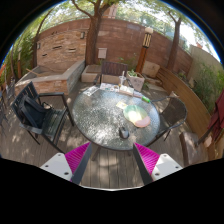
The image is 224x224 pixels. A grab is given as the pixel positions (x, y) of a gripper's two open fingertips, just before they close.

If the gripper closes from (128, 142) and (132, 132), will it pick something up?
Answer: No

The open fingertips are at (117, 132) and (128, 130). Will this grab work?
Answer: Yes

